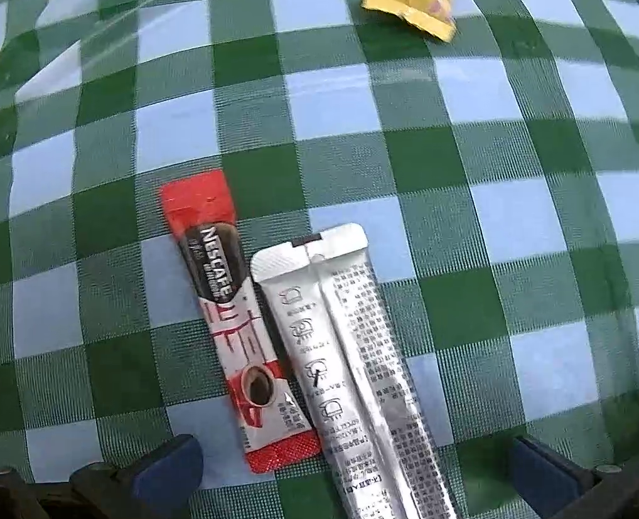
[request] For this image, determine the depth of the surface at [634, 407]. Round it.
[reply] It's roughly 13 centimeters from the lens.
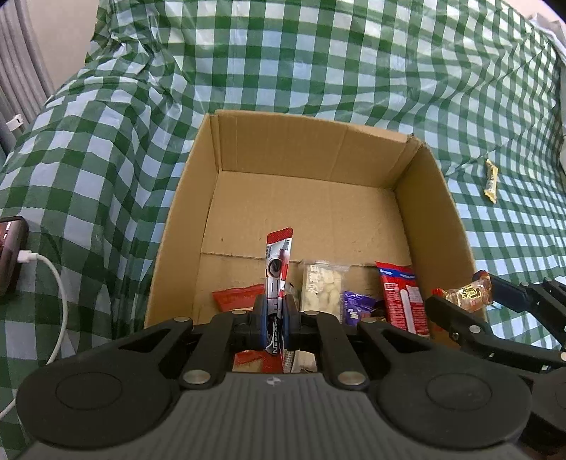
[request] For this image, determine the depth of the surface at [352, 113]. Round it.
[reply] It's roughly 38 centimeters from the lens.
